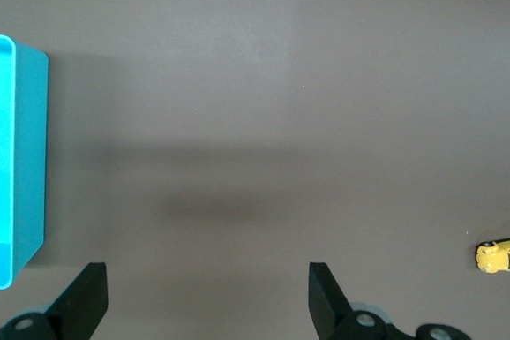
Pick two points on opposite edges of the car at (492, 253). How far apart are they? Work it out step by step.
Physical size ≈ 5.0 cm
Edges: (492, 241), (492, 272)
Size in pixels = 272 - 241 = 31 px
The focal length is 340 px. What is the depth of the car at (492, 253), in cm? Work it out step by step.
Depth = focal length × physical size / size in pixels = 340 × 5.0 / 31 = 54.8 cm
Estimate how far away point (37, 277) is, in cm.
53.6
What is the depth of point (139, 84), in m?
0.491
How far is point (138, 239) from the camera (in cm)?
53.1
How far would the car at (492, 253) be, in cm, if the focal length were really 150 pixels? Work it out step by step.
Depth = focal length × physical size / size in pixels = 150 × 5.0 / 31 = 24.2 cm
